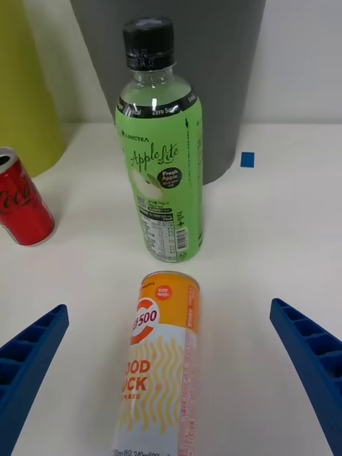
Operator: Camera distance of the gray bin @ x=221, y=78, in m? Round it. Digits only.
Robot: 0.27
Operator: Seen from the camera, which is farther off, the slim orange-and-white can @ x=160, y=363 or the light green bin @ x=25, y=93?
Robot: light green bin
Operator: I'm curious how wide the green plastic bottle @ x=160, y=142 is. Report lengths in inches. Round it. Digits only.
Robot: 2
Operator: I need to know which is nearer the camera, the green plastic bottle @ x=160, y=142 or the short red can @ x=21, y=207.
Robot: green plastic bottle
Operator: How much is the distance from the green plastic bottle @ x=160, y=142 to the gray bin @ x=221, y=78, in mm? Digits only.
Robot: 134
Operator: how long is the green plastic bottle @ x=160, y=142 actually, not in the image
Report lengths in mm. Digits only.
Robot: 205
